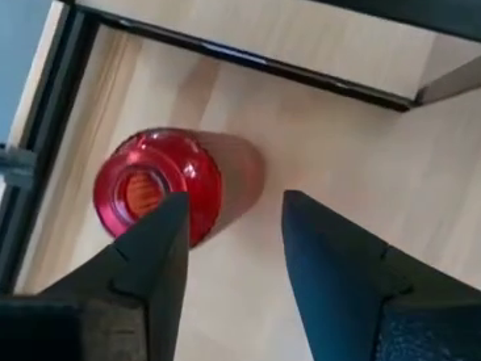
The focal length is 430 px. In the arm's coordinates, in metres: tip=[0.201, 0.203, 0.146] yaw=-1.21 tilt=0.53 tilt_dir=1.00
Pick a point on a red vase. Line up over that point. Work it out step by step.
Red vase: at (160, 183)
Spot straight below the gripper: (307, 187)
Offset right in the image: about -0.038 m
Offset up in the image: about 0.006 m
Image right, in the arm's axes = (cos(yaw), sin(yaw)) = (cos(-1.21), sin(-1.21)) = (0.353, -0.936)
Image up, in the arm's axes = (-sin(yaw), cos(yaw)) = (0.936, 0.353)
Move = offset right * image right + offset up * image up = -0.038 * (0.353, -0.936) + 0.006 * (0.936, 0.353) = (-0.008, 0.038) m
Target = tip + move = (0.201, 0.203) + (-0.008, 0.038) = (0.193, 0.241) m
Length of the move = sqrt((-0.008)^2 + 0.038^2) = 0.039 m
Lined up before moving (within 0.02 m)? 0.039 >= 0.02, so no
